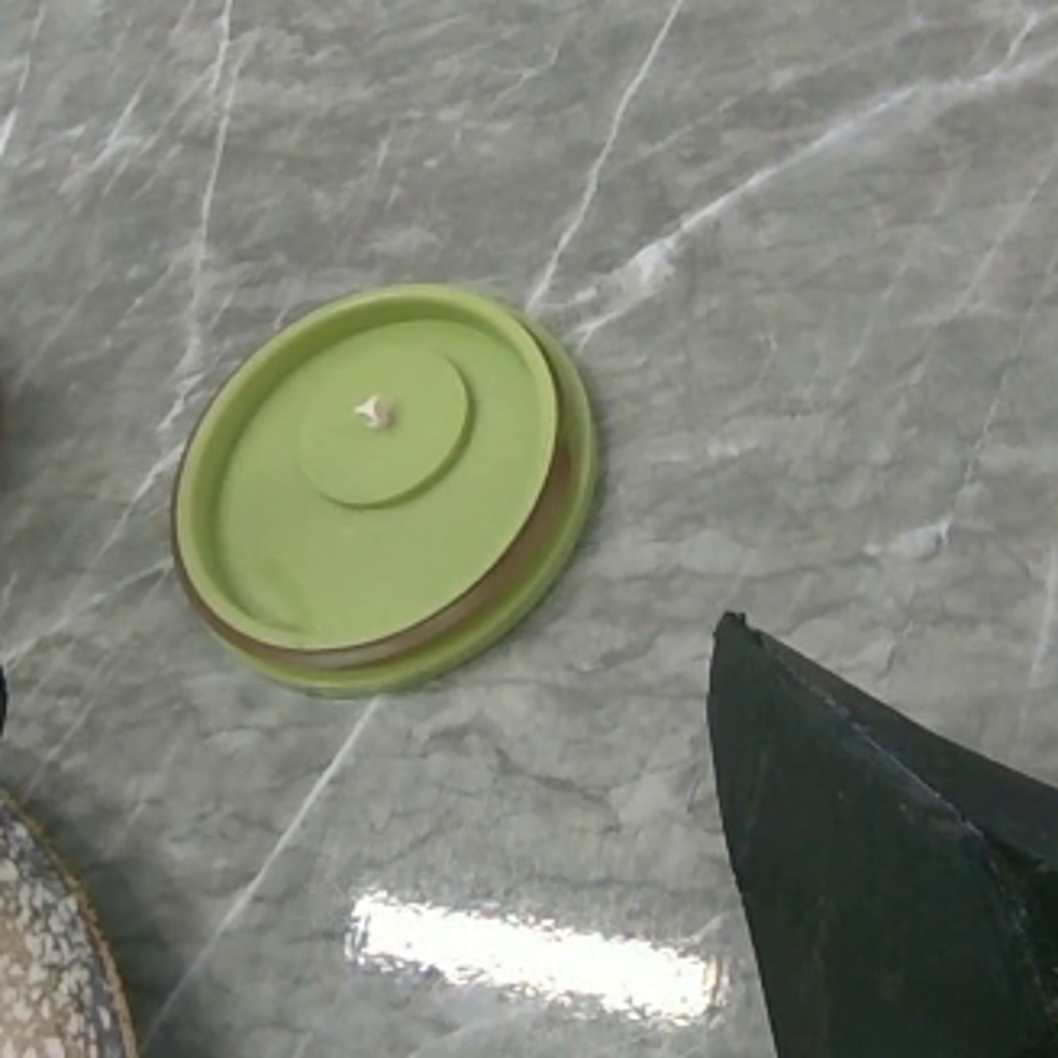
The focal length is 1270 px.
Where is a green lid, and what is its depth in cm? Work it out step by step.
Pixel: (385, 485)
Endpoints: (229, 642), (540, 332)
Apparent size = √((540 − 229)² + (642 − 332)²) = 439 px
Physical size ≈ 10.7 cm
Depth = focal length × physical size ÷ apparent size = 1270 × 10.7 ÷ 439 = 31.0 cm
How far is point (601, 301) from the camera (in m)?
0.329
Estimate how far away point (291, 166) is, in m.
0.409
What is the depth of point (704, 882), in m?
0.248
